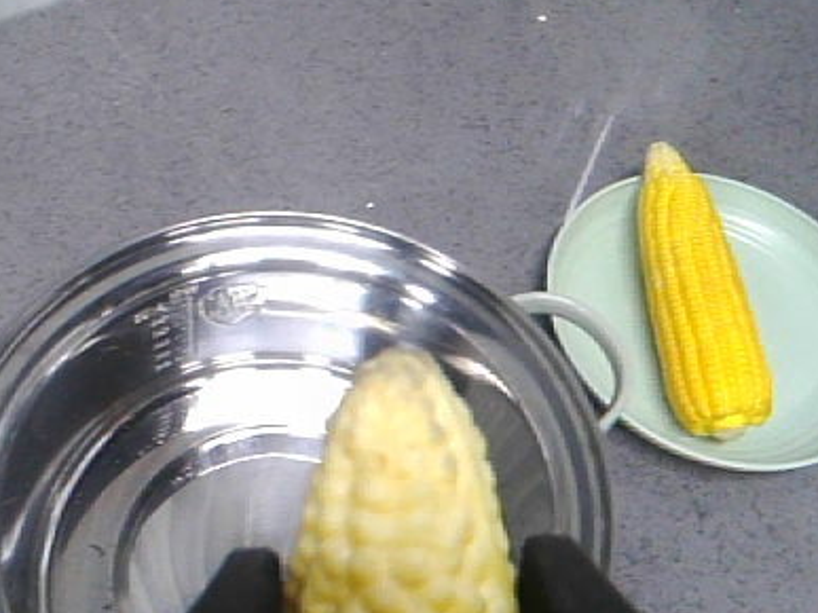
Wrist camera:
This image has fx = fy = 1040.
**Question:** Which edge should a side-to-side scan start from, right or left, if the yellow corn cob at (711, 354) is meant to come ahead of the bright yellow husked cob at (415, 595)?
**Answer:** right

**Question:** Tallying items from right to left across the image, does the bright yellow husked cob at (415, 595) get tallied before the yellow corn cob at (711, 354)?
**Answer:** no

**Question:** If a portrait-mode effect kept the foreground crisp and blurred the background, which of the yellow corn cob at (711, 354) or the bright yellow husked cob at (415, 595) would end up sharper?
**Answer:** the bright yellow husked cob

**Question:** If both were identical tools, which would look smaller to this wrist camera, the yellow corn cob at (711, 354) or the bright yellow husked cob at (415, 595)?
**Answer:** the yellow corn cob

